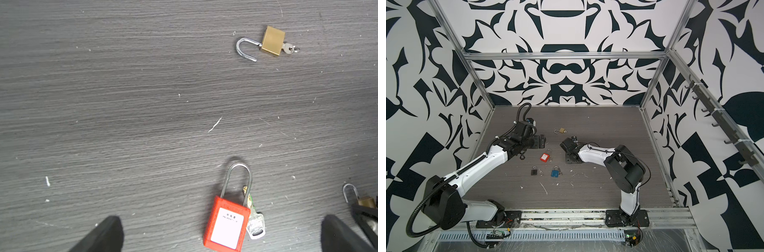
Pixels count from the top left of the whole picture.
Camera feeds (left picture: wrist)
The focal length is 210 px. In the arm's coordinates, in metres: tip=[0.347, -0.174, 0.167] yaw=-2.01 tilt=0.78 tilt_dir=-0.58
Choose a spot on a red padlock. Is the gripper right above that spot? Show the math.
Red padlock: at (226, 228)
Going straight down, the gripper lands at: (198, 199)
Error right in the image ≈ 0.028 m
Error up in the image ≈ -0.025 m
Image right, in the arm's axes = (cos(yaw), sin(yaw)) = (cos(-2.01), sin(-2.01)) = (-0.425, -0.905)
Image up, in the arm's axes = (-sin(yaw), cos(yaw)) = (0.905, -0.425)
Move = error right · image right + error up · image up = 0.028 · (-0.425, -0.905) + (-0.025) · (0.905, -0.425) = (-0.035, -0.015) m
New position = tip + move = (0.347, -0.174) + (-0.035, -0.015) = (0.312, -0.189) m
Length of the move = √((-0.035)² + (-0.015)²) = 0.038 m
Lined up (within 0.02 m)? 0.038 ≥ 0.02, so no
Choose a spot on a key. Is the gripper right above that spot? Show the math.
Key: at (289, 49)
Going straight down, the gripper lands at: (198, 199)
Error right in the image ≈ 0.125 m
Error up in the image ≈ 0.183 m
Image right, in the arm's axes = (cos(yaw), sin(yaw)) = (cos(-2.01), sin(-2.01)) = (-0.425, -0.905)
Image up, in the arm's axes = (-sin(yaw), cos(yaw)) = (0.905, -0.425)
Move = error right · image right + error up · image up = 0.125 · (-0.425, -0.905) + 0.183 · (0.905, -0.425) = (0.112, -0.191) m
New position = tip + move = (0.347, -0.174) + (0.112, -0.191) = (0.459, -0.365) m
Length of the move = √(0.112² + (-0.191)²) = 0.221 m
Lined up (within 0.02 m)? 0.221 ≥ 0.02, so no
